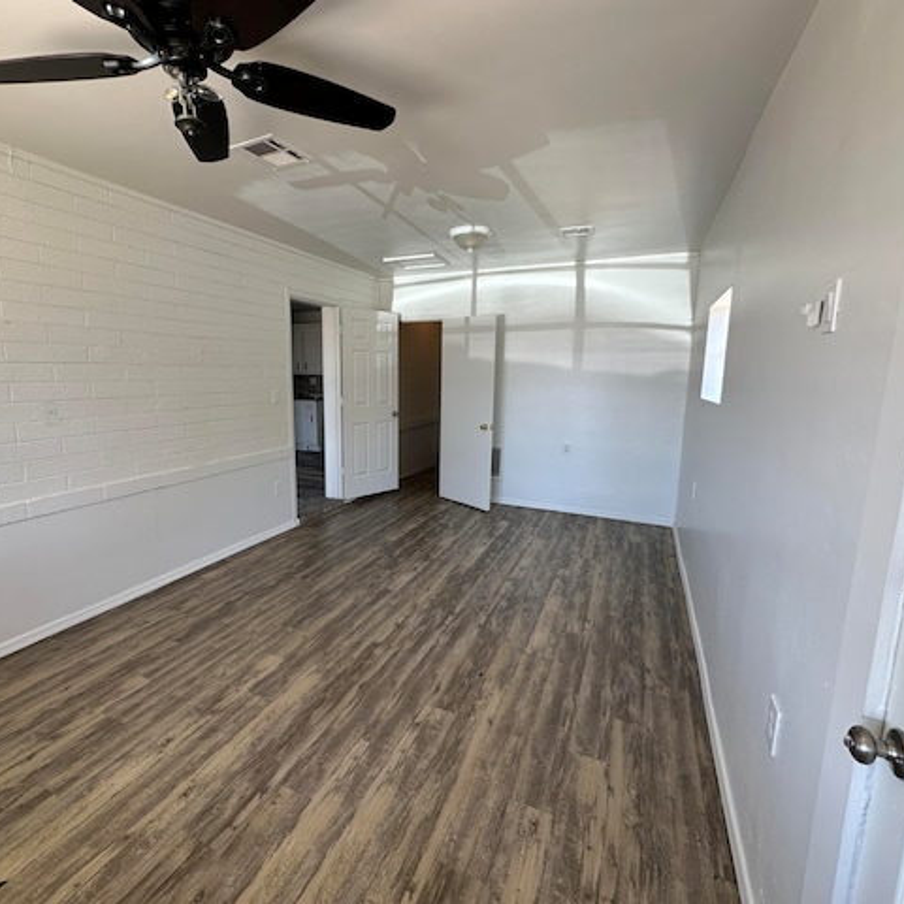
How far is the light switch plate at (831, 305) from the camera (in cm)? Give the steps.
Opposite edges: (836, 279), (829, 333)
True size ≈ 12.5 cm
Size in the image = √((836 − 829)² + (333 − 279)²) = 54 px
Focal length ≈ 480 px
Depth = focal length × true size / size in the image = 480 × 12.5 / 54 = 111.1 cm
